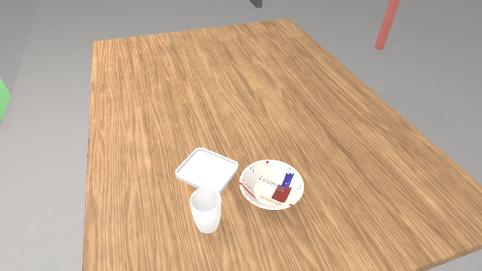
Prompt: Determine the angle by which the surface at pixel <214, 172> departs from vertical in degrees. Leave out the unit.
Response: 90

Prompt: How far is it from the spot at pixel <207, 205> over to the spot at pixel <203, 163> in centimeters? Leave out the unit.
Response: 14

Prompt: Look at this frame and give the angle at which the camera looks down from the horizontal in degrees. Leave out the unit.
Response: 42

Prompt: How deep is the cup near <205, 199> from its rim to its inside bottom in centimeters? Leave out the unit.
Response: 7

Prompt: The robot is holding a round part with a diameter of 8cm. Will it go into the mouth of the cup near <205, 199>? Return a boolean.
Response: False

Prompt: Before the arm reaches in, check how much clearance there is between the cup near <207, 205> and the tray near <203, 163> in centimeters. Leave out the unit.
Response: 5

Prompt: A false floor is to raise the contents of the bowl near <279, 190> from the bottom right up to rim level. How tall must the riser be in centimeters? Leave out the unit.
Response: 3

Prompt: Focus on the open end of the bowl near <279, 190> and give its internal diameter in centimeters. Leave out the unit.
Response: 12

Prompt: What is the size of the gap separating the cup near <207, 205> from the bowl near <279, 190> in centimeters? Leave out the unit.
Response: 6

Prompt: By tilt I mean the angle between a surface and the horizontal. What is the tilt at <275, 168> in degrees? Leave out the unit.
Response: 47

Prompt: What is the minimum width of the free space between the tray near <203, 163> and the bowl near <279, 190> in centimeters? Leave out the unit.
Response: 4

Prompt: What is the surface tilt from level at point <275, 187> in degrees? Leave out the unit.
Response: 0

